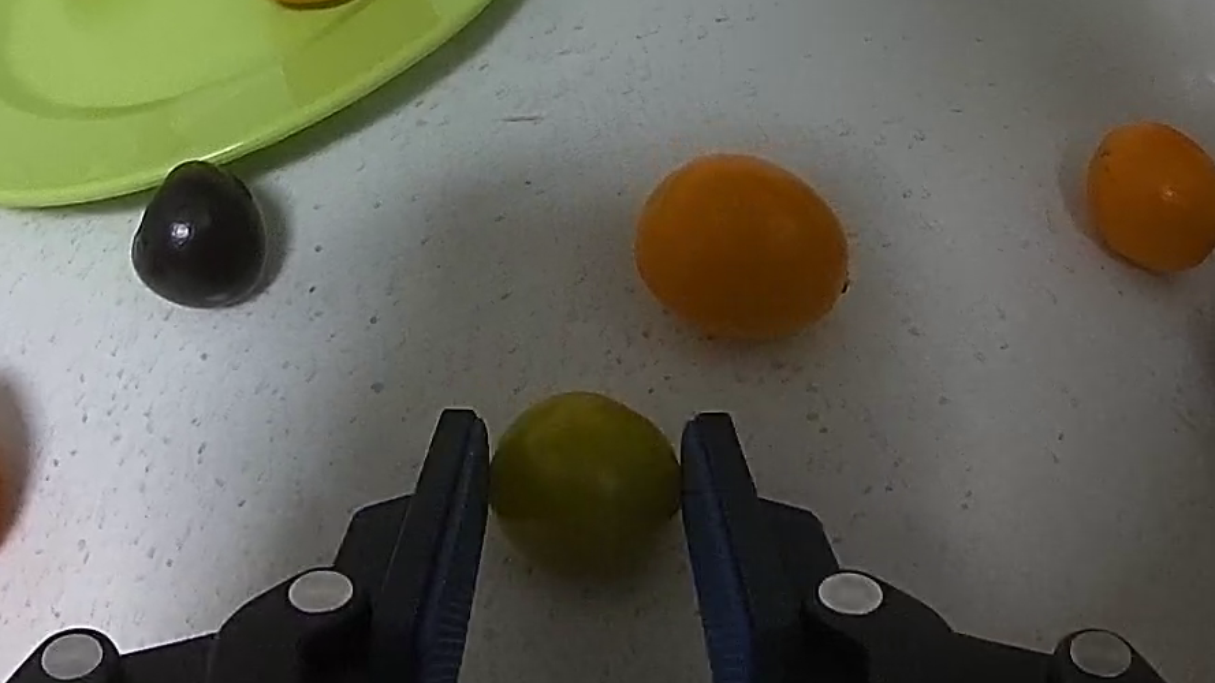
Query: Is the 1.5 centimetres opening of the gripper wide enough for the large round orange @ (741, 249)?
A) Yes
B) No
Result: B
Query: Toward the green plate @ (19, 89), does the green fruit @ (581, 482) need to move up or down in the image?
A) down
B) up
Result: B
Query: Determine if the large round orange @ (741, 249) sits right or left of the green plate @ (19, 89) in the picture.
A) right
B) left
Result: A
Query: In the picture, is the green plate @ (19, 89) further left or further right than the green fruit @ (581, 482)?
A) right
B) left
Result: B
